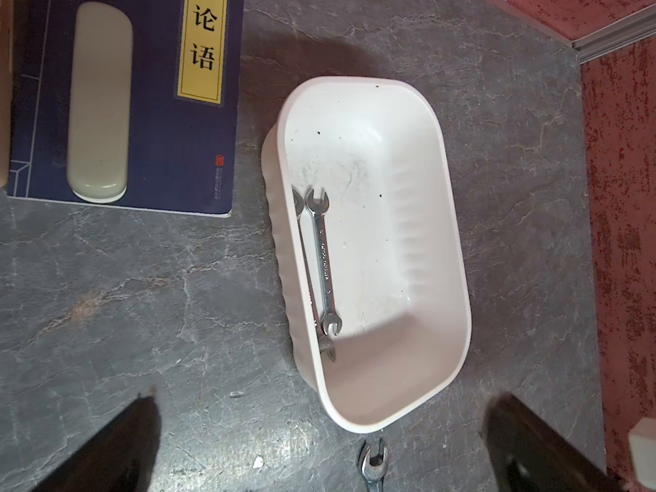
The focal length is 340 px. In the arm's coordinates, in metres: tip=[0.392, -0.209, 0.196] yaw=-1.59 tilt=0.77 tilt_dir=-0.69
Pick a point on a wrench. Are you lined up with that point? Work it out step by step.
Wrench: at (318, 206)
Where the gripper would land if lowered straight down: (192, 316)
Gap right in the image: about 0.101 m
Gap up in the image: about 0.082 m
Image right, in the arm's axes = (cos(yaw), sin(yaw)) = (cos(-1.59), sin(-1.59)) = (-0.019, -1.000)
Image up, in the arm's axes = (-sin(yaw), cos(yaw)) = (1.000, -0.019)
Move = gap right * image right + gap up * image up = 0.101 * (-0.019, -1.000) + 0.082 * (1.000, -0.019) = (0.080, -0.103) m
New position = tip + move = (0.392, -0.209) + (0.080, -0.103) = (0.472, -0.312) m
Length of the move = sqrt(0.080^2 + (-0.103)^2) = 0.130 m
Lined up (within 0.02 m)? 0.130 >= 0.02, so no
